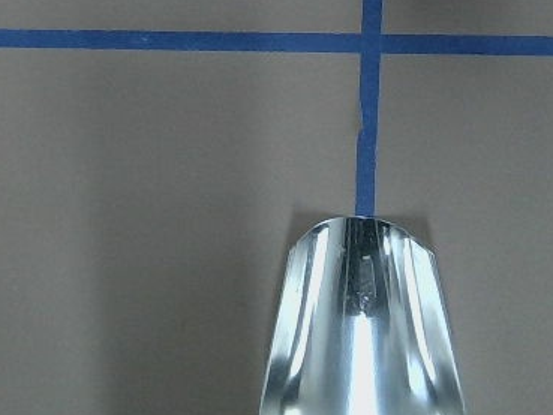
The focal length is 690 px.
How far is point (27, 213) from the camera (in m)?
0.379
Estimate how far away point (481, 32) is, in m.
0.350
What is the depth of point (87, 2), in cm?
37.1
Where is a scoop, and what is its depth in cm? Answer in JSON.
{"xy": [361, 400], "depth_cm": 33.1}
